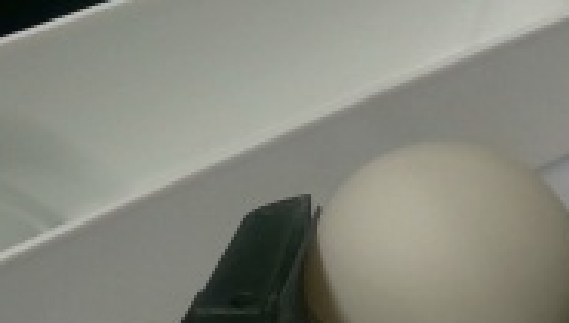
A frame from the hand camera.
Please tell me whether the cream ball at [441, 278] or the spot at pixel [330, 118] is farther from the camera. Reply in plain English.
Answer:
Between the spot at pixel [330, 118] and the cream ball at [441, 278], the one that lies farther from the camera is the spot at pixel [330, 118].
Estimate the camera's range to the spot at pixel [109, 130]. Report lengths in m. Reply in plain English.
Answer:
Along the camera's viewing axis, the spot at pixel [109, 130] is 0.292 metres out.
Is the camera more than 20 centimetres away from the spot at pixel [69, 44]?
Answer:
yes
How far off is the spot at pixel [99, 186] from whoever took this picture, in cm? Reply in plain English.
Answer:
The estimated depth of the spot at pixel [99, 186] from the camera is 30.8 centimetres.
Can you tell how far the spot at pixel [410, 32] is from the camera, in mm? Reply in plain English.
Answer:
The estimated depth of the spot at pixel [410, 32] from the camera is 326 millimetres.
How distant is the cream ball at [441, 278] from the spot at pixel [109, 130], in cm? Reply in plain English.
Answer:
In the real scene, the spot at pixel [109, 130] and the cream ball at [441, 278] are separated by 24.2 centimetres, point to point.
